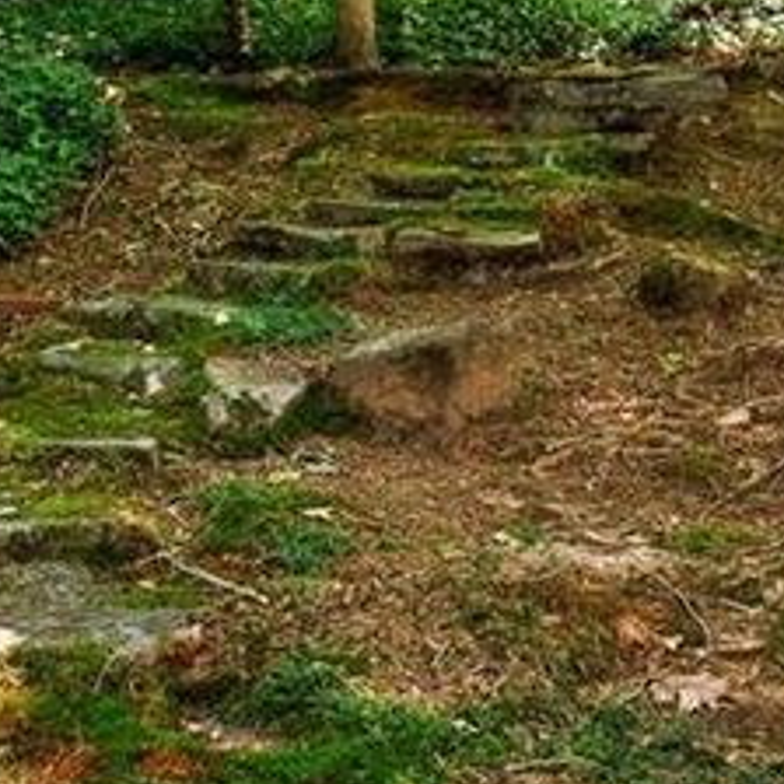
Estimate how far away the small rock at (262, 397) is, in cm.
423.4
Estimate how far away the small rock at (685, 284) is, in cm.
488.7
